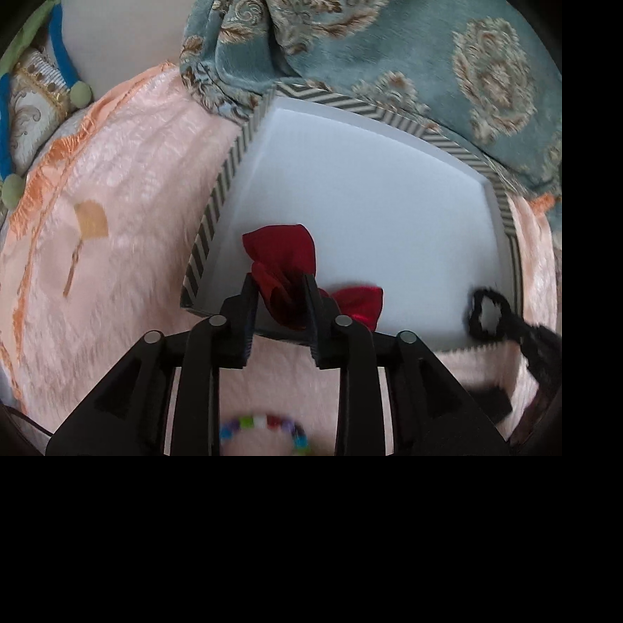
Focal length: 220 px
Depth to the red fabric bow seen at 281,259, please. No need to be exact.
~13 centimetres

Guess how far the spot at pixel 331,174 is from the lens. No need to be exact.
~18 centimetres

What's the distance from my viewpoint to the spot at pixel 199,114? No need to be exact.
~22 centimetres

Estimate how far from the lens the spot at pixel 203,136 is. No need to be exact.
~21 centimetres

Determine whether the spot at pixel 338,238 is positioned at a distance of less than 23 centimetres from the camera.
yes

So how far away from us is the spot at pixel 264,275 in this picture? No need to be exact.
~11 centimetres

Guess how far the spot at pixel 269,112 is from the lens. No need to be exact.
~20 centimetres

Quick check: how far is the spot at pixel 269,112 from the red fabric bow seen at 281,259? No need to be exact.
~16 centimetres

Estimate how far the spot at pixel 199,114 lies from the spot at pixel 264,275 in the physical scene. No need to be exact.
~22 centimetres

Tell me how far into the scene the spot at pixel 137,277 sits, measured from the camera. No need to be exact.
~12 centimetres

